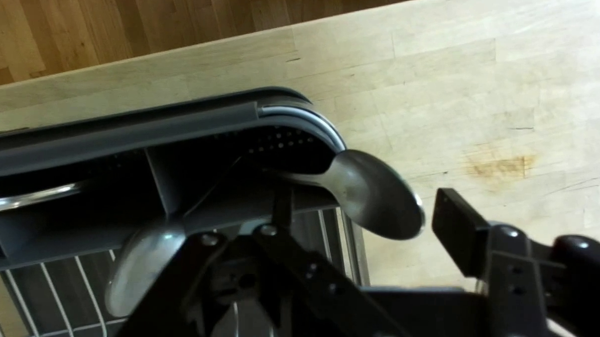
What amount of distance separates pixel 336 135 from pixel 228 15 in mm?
1059

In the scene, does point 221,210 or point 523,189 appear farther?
point 523,189

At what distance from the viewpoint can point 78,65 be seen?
115.5 centimetres

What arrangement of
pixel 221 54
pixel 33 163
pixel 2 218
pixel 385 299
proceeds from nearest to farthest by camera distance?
pixel 385 299
pixel 33 163
pixel 2 218
pixel 221 54

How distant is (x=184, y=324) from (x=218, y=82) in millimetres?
273

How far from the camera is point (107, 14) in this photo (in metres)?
1.122

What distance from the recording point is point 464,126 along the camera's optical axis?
1.147 ft

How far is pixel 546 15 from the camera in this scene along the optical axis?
325 millimetres

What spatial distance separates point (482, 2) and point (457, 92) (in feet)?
0.256

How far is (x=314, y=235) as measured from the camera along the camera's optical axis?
1.055 feet

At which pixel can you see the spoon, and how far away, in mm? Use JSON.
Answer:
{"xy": [377, 196], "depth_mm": 156}

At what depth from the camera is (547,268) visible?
0.364 feet

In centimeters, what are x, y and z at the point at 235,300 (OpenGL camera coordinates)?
(-2.1, -4.2, -11.7)

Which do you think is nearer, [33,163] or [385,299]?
[385,299]

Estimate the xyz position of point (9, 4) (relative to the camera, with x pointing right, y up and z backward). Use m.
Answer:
(-0.886, 0.502, -1.103)

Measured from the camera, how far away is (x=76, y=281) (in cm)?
31.9

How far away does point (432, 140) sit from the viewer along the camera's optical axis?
1.154 ft

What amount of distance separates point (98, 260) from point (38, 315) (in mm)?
81
